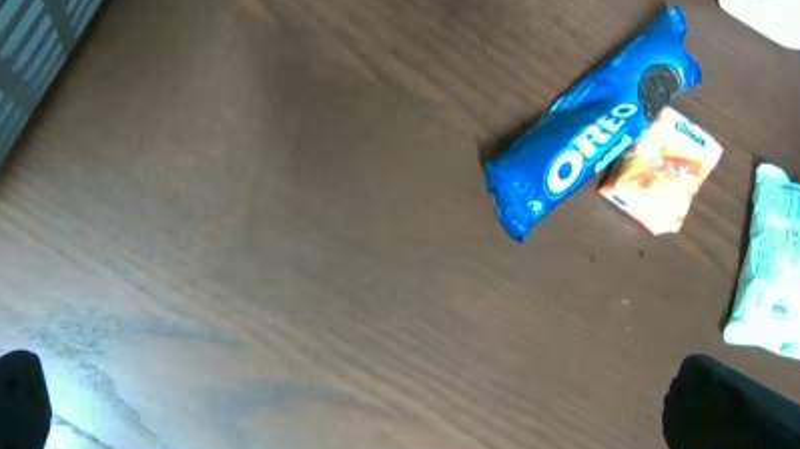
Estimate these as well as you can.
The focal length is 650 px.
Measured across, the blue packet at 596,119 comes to 5.4 centimeters.
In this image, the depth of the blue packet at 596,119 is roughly 41.1 centimeters.
